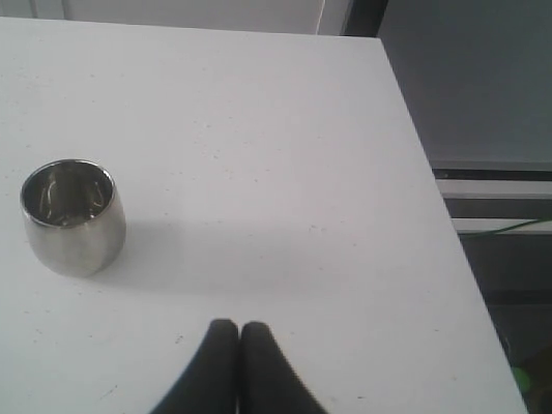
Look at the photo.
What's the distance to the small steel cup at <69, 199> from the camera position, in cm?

42 cm

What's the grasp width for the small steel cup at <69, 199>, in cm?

7 cm

